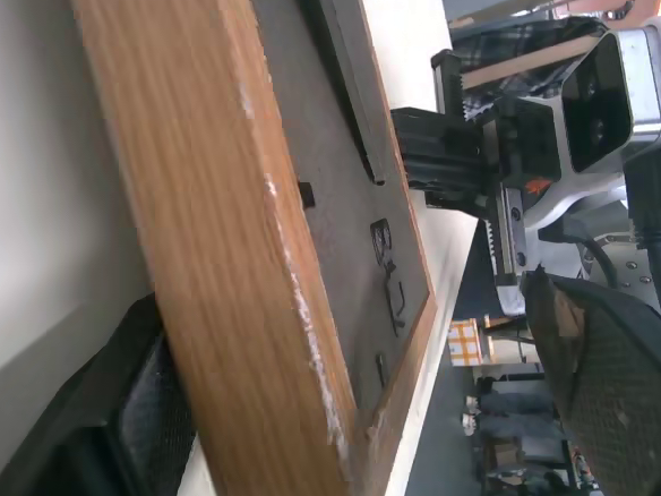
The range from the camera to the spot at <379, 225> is 5.3 in.
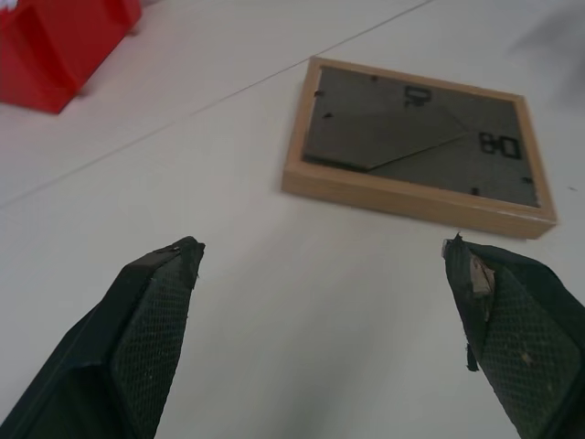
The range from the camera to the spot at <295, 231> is 8.3 in.
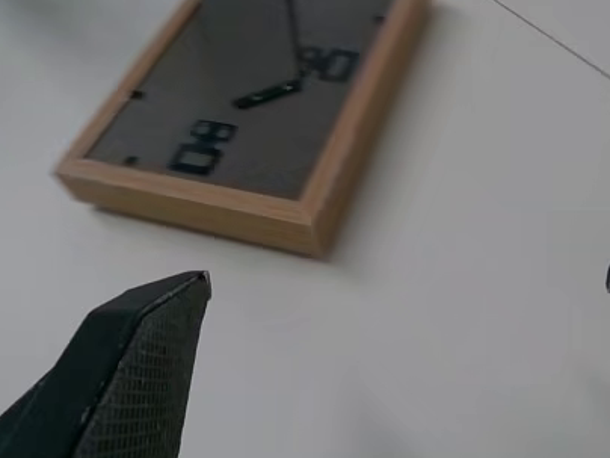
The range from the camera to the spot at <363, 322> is 8.1 in.
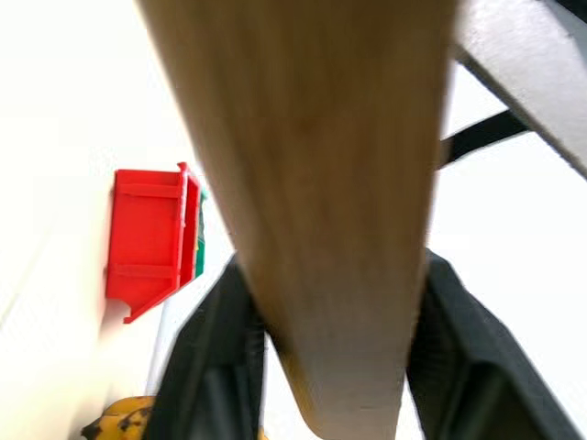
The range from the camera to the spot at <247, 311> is 2.5 in.
